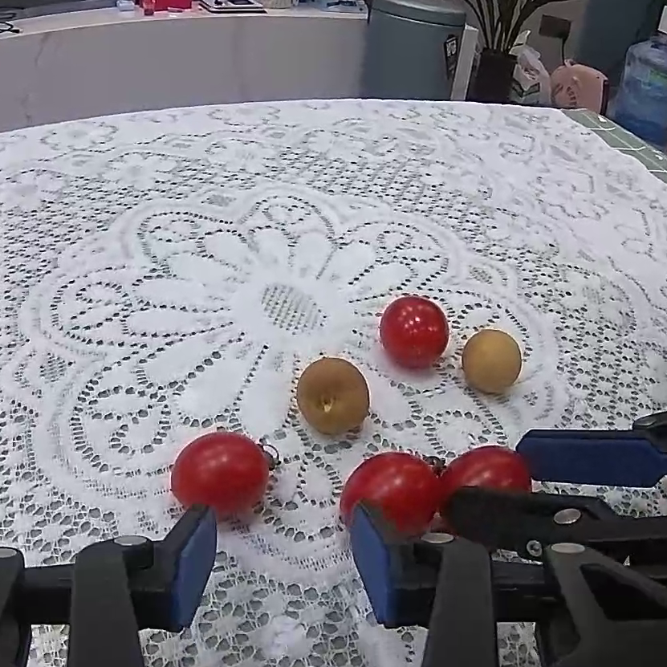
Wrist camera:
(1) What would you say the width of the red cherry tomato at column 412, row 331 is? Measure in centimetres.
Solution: Probably around 2.9 centimetres.
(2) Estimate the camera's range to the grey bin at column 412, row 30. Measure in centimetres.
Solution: About 128.7 centimetres.
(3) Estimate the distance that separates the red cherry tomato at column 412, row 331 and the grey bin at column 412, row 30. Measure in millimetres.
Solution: Just about 1362 millimetres.
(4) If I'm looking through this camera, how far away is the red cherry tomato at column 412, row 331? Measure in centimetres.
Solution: Close to 24.0 centimetres.
